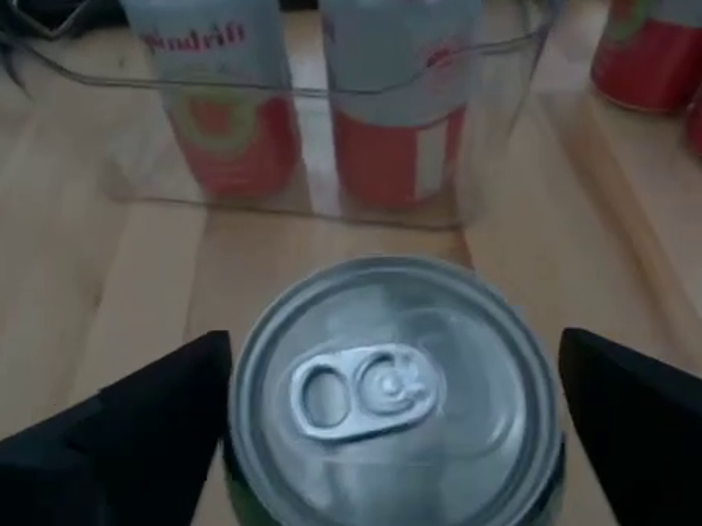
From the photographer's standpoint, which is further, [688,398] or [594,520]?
[594,520]

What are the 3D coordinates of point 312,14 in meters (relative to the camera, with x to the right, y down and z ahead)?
(-0.032, -0.203, 0.414)

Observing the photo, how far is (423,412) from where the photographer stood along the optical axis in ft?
0.28

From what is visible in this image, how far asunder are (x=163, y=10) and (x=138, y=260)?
0.13 m

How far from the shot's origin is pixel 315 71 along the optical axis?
365 mm

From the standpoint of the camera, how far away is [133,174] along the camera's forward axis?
306 mm

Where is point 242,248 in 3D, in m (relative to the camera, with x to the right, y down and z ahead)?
(-0.058, -0.008, 0.269)

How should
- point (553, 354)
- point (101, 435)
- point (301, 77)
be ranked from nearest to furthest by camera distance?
point (101, 435) → point (553, 354) → point (301, 77)

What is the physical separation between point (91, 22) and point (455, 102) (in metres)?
0.36

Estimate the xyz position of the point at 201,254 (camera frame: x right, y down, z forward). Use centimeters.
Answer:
(-7.9, -0.5, 26.7)

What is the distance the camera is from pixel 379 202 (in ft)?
0.86

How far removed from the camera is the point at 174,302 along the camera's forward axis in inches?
9.82

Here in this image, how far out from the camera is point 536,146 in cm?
30.2

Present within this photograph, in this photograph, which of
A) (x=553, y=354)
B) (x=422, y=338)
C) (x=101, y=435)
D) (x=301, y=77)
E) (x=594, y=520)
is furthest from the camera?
(x=301, y=77)

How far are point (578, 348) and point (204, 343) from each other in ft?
0.23

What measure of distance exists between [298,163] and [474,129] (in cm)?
9.6

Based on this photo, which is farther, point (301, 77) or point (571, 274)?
point (301, 77)

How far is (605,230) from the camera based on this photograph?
0.856 feet

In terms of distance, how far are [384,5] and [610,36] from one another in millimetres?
185

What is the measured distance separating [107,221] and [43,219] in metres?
0.04

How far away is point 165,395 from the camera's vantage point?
74mm

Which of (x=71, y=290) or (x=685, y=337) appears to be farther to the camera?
(x=71, y=290)

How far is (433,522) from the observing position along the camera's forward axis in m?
0.08
